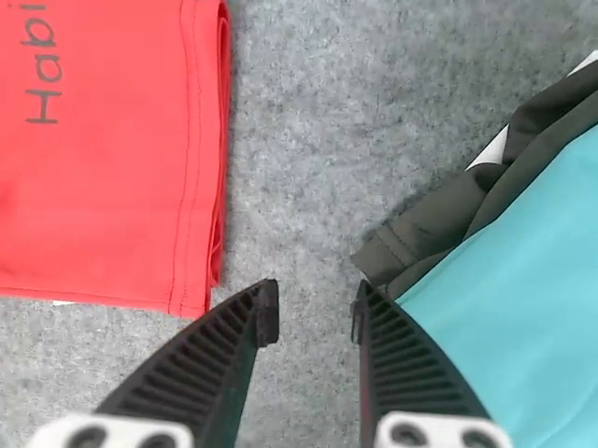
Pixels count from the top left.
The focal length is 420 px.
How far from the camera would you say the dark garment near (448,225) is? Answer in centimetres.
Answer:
19.8 cm
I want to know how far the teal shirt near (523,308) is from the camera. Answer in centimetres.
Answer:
17.9 cm
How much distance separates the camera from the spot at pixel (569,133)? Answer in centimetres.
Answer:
17.4 cm
